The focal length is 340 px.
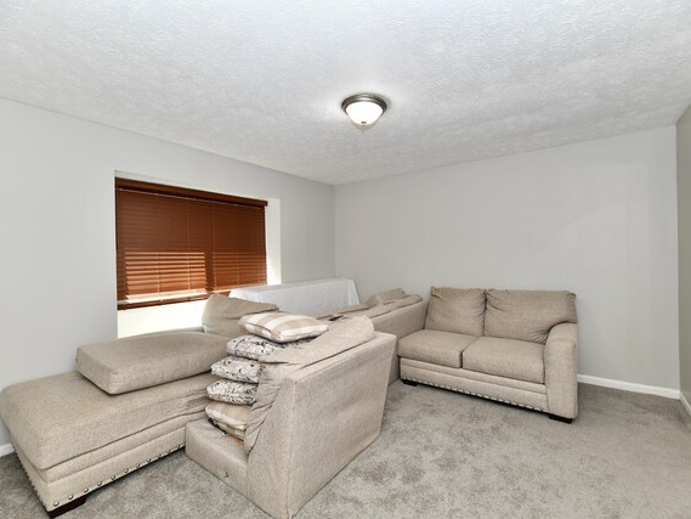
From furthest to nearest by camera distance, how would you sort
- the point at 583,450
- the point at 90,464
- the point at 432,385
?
the point at 432,385 → the point at 583,450 → the point at 90,464

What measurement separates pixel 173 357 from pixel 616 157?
4.10 metres

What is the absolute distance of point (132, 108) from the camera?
2.48 meters

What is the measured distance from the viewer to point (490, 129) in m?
2.95

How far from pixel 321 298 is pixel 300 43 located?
3.15 m

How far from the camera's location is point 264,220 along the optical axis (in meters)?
4.50

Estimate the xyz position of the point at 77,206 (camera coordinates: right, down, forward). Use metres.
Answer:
(-2.02, -0.40, 2.64)

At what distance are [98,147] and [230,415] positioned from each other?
2.31 meters

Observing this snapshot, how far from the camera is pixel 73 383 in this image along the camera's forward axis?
227 cm

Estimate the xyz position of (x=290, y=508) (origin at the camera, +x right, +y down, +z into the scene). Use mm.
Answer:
(-264, 1211, 1675)

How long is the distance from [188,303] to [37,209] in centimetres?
152

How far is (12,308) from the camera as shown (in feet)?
7.70

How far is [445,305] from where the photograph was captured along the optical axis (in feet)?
12.6

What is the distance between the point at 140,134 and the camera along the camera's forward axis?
2985mm

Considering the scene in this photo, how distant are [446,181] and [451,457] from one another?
9.99 feet

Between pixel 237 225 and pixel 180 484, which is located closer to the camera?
pixel 180 484

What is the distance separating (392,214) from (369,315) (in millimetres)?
1775

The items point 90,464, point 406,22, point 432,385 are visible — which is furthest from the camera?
point 432,385

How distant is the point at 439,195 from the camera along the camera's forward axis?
4.25 metres

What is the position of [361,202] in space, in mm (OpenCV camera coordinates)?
(235, -828, 4964)

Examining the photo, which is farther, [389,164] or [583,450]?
[389,164]

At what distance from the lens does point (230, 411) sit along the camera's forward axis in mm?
2062

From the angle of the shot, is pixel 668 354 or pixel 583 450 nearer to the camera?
pixel 583 450
